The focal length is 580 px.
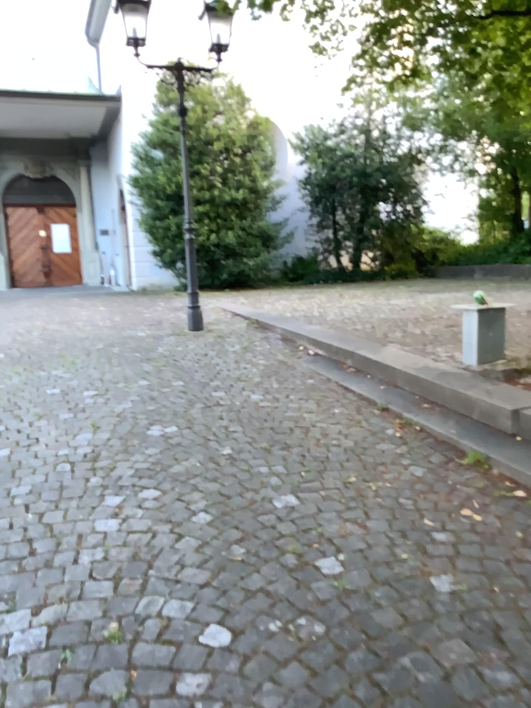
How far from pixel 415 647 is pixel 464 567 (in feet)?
1.64

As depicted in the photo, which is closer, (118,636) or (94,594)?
(118,636)

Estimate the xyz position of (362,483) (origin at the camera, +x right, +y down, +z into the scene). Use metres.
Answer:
(0.47, 0.67, 2.82)

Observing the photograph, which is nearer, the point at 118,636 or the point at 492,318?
the point at 118,636

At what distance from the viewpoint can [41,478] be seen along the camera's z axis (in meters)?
2.93

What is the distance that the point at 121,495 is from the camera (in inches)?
107

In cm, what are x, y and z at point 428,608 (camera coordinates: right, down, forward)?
(53, 84, 188)

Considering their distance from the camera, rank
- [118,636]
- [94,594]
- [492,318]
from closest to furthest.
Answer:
[118,636] → [94,594] → [492,318]

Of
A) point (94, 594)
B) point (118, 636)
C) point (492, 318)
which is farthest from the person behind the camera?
point (492, 318)

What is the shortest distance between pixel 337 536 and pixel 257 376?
2654mm

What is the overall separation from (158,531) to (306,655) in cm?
91

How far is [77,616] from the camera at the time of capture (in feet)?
6.14

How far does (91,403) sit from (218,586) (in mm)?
2452

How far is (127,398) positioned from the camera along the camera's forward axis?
14.1ft

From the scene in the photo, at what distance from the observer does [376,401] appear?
4.17m

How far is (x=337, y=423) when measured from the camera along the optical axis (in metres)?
3.71

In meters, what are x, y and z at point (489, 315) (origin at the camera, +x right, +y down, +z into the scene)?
(1.61, -0.22, 4.16)

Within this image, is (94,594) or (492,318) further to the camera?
(492,318)

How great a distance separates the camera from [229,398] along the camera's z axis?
4.27 metres

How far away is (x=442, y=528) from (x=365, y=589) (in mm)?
559

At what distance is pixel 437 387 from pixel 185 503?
6.58 feet

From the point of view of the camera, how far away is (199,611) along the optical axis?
1.88 metres

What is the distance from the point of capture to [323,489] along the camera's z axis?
109 inches
